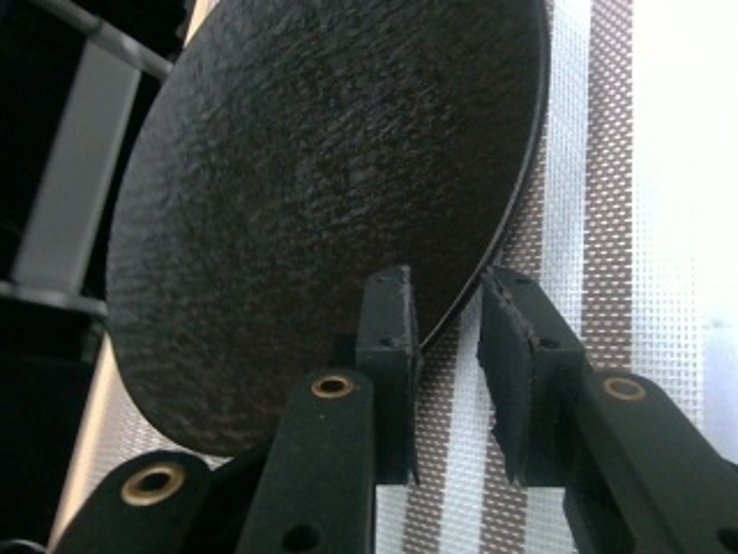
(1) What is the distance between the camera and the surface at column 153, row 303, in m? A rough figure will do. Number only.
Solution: 0.21
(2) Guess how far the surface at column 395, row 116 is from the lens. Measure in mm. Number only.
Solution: 164
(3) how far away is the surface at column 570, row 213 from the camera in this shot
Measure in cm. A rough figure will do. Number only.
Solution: 13
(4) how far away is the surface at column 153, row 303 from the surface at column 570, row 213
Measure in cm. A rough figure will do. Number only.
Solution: 17
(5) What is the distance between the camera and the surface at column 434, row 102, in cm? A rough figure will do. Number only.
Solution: 15
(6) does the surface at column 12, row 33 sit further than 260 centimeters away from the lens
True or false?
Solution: False.
